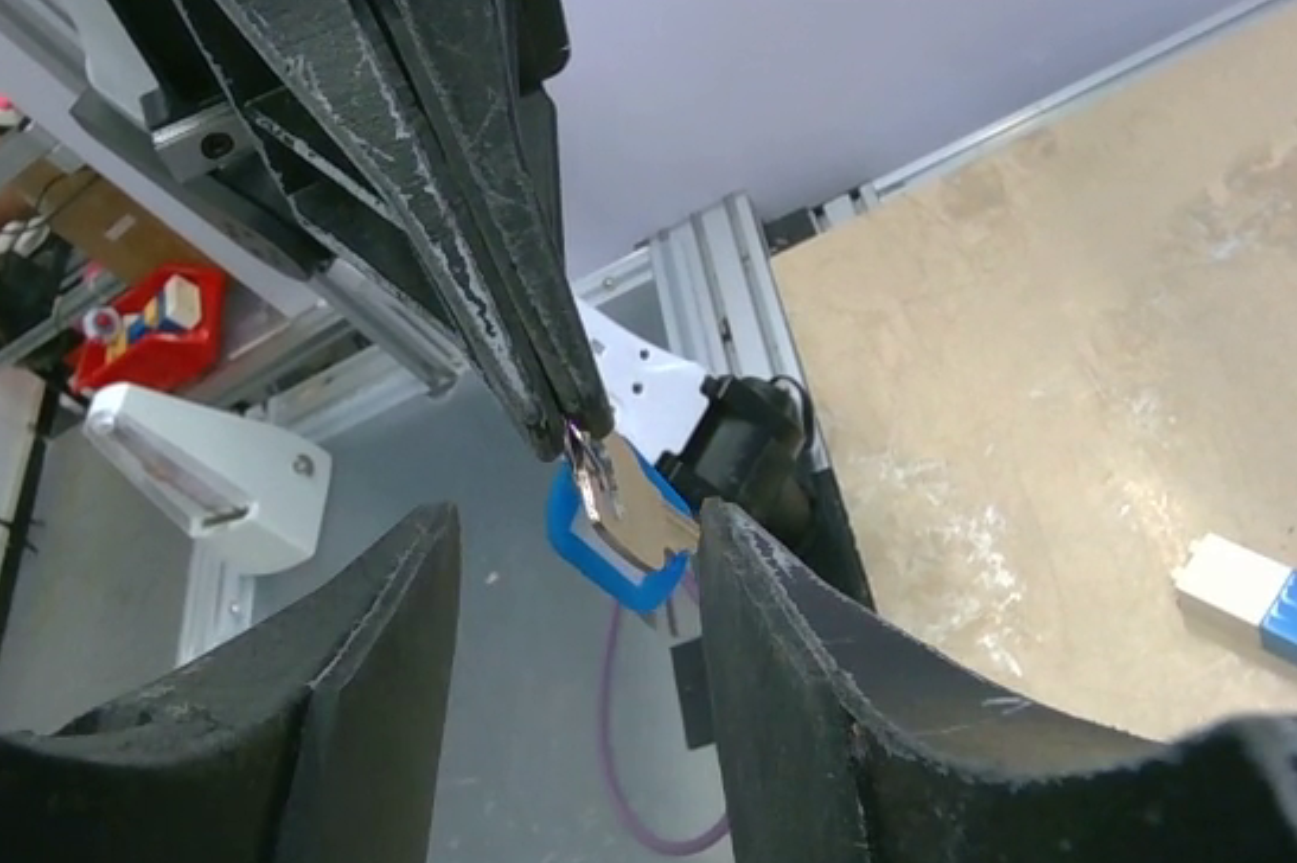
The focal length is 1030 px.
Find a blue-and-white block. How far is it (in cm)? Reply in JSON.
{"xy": [1250, 596], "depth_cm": 46.9}
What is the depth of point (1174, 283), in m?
0.599
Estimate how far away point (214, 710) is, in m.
0.074
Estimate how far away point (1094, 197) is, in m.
0.656
